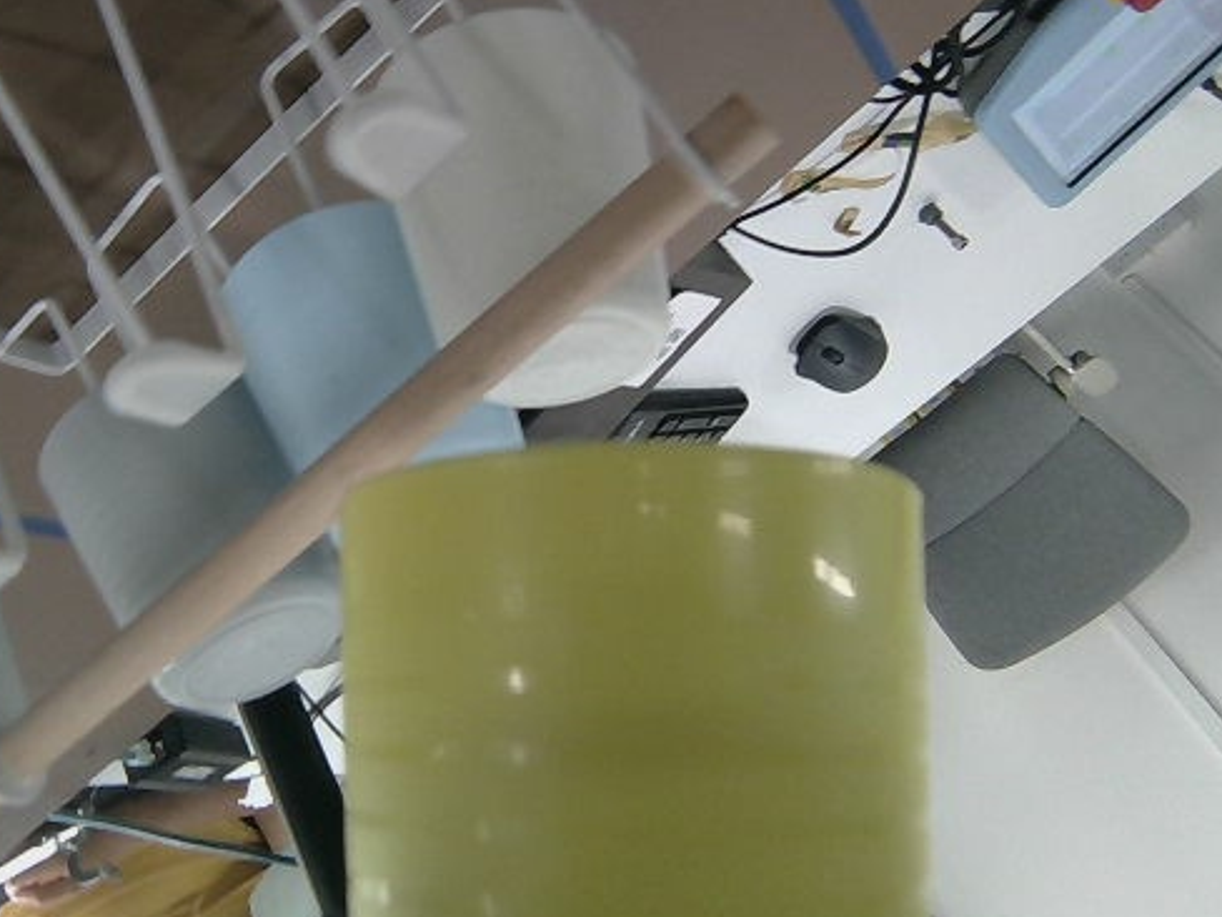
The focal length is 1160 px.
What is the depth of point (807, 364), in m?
0.954
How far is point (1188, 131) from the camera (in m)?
0.995
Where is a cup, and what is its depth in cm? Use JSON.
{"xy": [637, 660], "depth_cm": 10.2}
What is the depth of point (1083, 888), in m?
2.076
